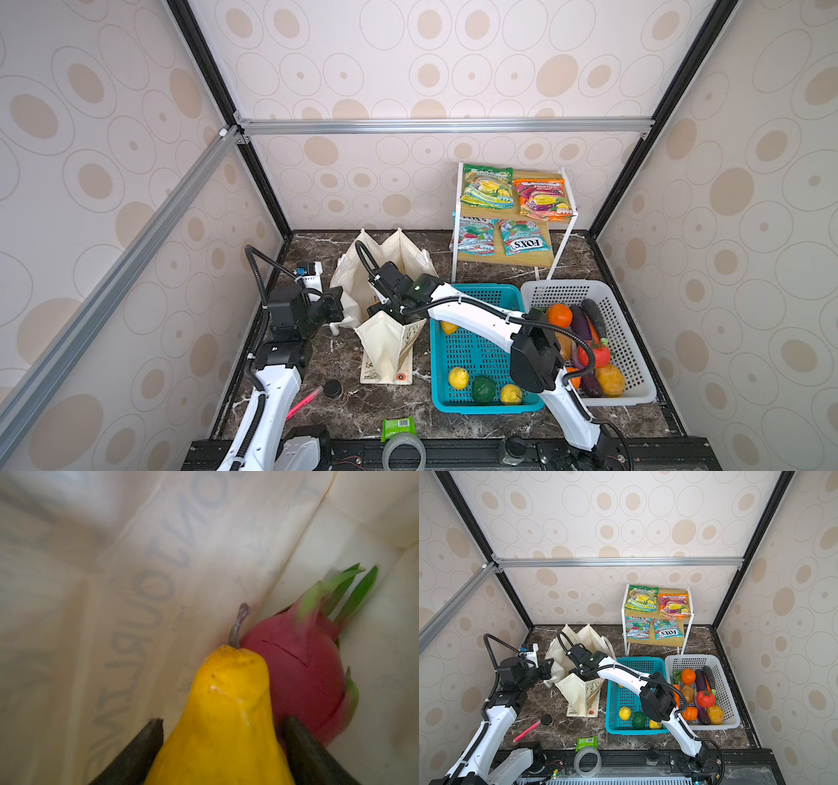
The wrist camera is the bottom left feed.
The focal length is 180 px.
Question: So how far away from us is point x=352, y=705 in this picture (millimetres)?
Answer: 96 millimetres.

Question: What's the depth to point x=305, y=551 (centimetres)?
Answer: 14.5 centimetres.

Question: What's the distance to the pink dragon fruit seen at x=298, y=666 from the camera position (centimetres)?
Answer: 9.4 centimetres.

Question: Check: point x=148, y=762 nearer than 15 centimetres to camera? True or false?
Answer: True.

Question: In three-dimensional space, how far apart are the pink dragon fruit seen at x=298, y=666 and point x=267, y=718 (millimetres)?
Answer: 41 millimetres.

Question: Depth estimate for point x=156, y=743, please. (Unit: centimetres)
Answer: 8.9 centimetres.

